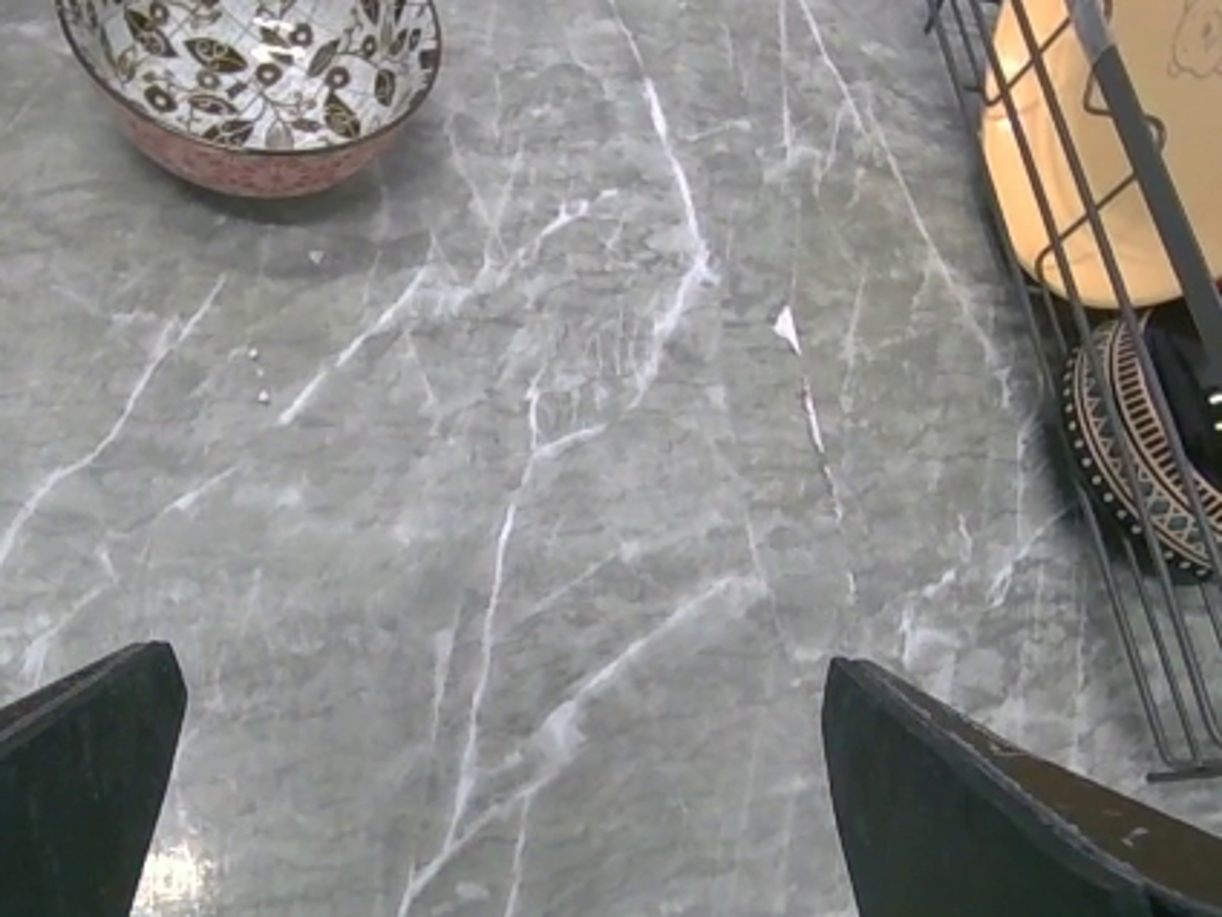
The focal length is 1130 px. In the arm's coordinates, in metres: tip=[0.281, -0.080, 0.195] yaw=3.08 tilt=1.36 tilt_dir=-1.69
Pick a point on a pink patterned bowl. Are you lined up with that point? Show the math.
Pink patterned bowl: pixel (255, 33)
Spot straight below the gripper: (329, 901)
Gap right in the image ≈ -0.061 m
Gap up in the image ≈ 0.289 m
Image right, in the arm's axes = (cos(yaw), sin(yaw)) = (cos(3.08), sin(3.08)) = (-0.998, 0.062)
Image up, in the arm's axes = (-sin(yaw), cos(yaw)) = (-0.062, -0.998)
Move = gap right × image right + gap up × image up = -0.061 × (-0.998, 0.062) + 0.289 × (-0.062, -0.998) = (0.043, -0.292) m
Goal = tip + move = (0.281, -0.080) + (0.043, -0.292) = (0.324, -0.372) m
Length of the move = √(0.043² + (-0.292)²) = 0.295 m
Lined up (within 0.02 m)? 0.295 ≥ 0.02, so no
